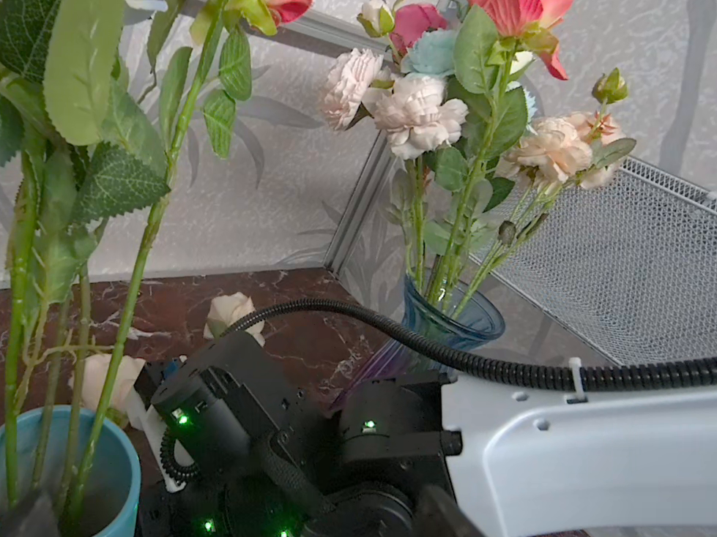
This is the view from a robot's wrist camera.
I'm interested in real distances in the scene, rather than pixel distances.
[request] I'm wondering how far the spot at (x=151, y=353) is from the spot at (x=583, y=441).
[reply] around 476 millimeters
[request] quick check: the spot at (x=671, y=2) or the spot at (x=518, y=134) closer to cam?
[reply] the spot at (x=518, y=134)
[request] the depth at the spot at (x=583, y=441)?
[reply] around 243 millimeters
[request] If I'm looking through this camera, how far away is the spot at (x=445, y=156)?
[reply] around 441 millimeters
